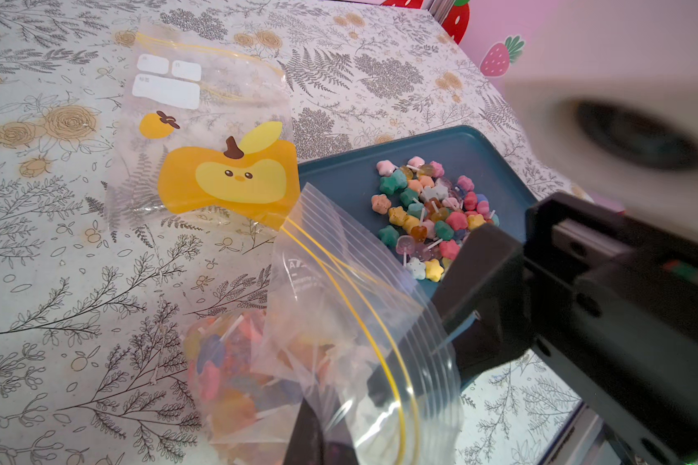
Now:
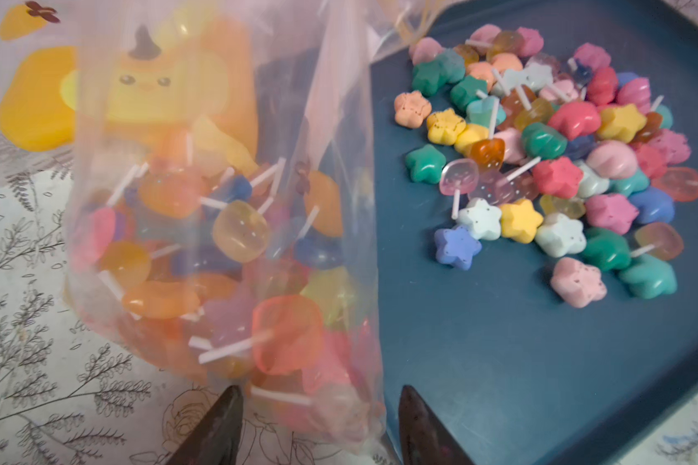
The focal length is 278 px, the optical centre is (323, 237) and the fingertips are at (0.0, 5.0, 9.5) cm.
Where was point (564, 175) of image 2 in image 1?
[452, 249]
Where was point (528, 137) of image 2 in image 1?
[437, 227]
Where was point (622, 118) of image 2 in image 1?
[477, 220]
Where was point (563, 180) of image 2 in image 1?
[452, 251]
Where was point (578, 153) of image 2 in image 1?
[458, 237]
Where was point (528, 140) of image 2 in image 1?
[437, 229]
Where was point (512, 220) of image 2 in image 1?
[430, 269]
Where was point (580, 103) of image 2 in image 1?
[460, 211]
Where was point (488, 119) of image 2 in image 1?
[419, 215]
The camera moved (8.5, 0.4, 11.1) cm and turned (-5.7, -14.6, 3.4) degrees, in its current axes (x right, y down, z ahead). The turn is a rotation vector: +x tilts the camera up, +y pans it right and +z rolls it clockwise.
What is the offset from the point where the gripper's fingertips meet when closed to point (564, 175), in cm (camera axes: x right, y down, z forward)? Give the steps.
In image 1: (452, 249)
Lens distortion: small, but non-square pixels can throw off triangulation
Depth ≈ 14.9 cm
Right of the camera = (x - centre x) · depth / focal length = (564 - 323) · 14.9 / 278 = 12.9 cm
Down from the camera = (y - centre y) · depth / focal length = (175 - 237) · 14.9 / 278 = -3.3 cm
From the fingertips = (right, down, depth) - fingertips = (12.9, -3.3, 14.9) - (0.0, 5.0, 9.5) = (12.9, -8.3, 5.4) cm
Would closing now pinch that exact spot? no
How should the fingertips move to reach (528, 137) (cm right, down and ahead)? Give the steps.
In image 1: (437, 227)
Lens distortion: small, but non-square pixels can throw off triangulation
Depth ≈ 15.9 cm
Right of the camera ≈ 11.7 cm
Down from the camera ≈ -5.4 cm
From the fingertips = (right, down, depth) - fingertips = (11.7, -5.4, 15.9) - (0.0, 5.0, 9.5) = (11.7, -10.4, 6.4) cm
Would closing now pinch that exact spot? no
